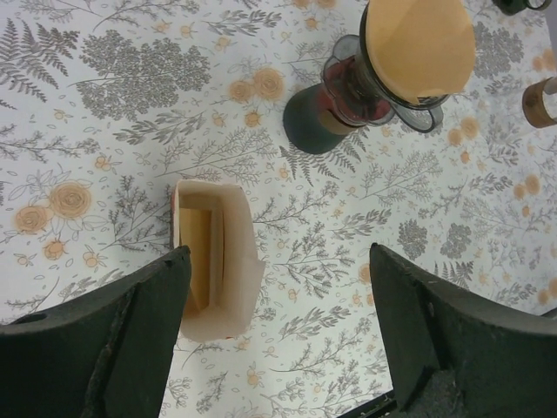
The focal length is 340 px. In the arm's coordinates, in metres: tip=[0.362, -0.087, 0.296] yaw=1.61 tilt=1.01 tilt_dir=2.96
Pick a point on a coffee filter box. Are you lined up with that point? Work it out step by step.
Coffee filter box: at (211, 215)
Where the gripper would land if lowered vertically: (207, 249)
Offset right in the picture ~ 0.007 m
Offset up in the picture ~ 0.041 m
Picture right, in the arm's axes = (cos(yaw), sin(yaw)) = (cos(1.61), sin(1.61)) = (-0.039, 0.999)
Picture up, in the arm's axes = (-sin(yaw), cos(yaw)) = (-0.999, -0.039)
Move = offset right * picture right + offset up * picture up = 0.007 * (-0.039, 0.999) + 0.041 * (-0.999, -0.039) = (-0.041, 0.005) m
Target = tip + move = (0.362, -0.087) + (-0.041, 0.005) = (0.321, -0.082) m
Length of the move = sqrt((-0.041)**2 + 0.005**2) = 0.041 m
Lined up (within 0.02 m)? 0.041 >= 0.02, so no
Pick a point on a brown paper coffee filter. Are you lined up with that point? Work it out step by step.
Brown paper coffee filter: at (420, 43)
Where the gripper would land if lowered vertically: (207, 249)
Offset right in the picture ~ 0.139 m
Offset up in the picture ~ 0.163 m
Picture right, in the arm's axes = (cos(yaw), sin(yaw)) = (cos(1.61), sin(1.61)) = (-0.039, 0.999)
Picture up, in the arm's axes = (-sin(yaw), cos(yaw)) = (-0.999, -0.039)
Move = offset right * picture right + offset up * picture up = 0.139 * (-0.039, 0.999) + 0.163 * (-0.999, -0.039) = (-0.168, 0.133) m
Target = tip + move = (0.362, -0.087) + (-0.168, 0.133) = (0.194, 0.046) m
Length of the move = sqrt((-0.168)**2 + 0.133**2) = 0.214 m
Lined up (within 0.02 m)? 0.214 >= 0.02, so no
